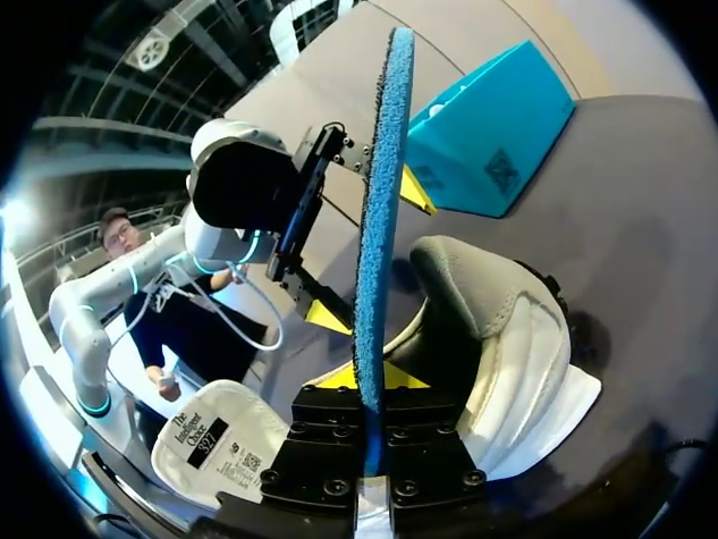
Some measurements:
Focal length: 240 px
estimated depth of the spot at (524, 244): 190 mm
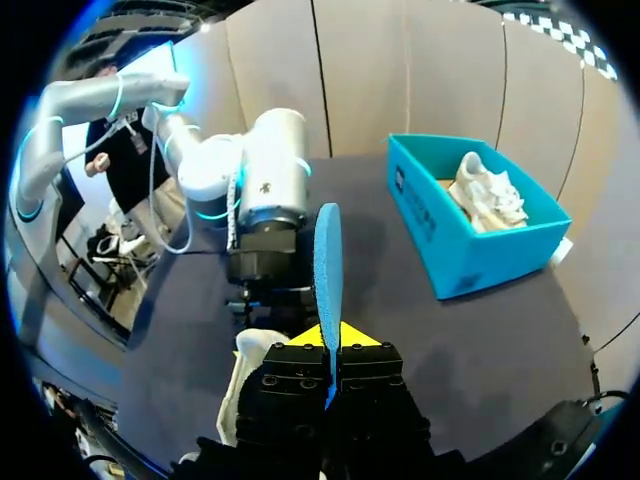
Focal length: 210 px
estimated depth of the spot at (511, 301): 267 mm
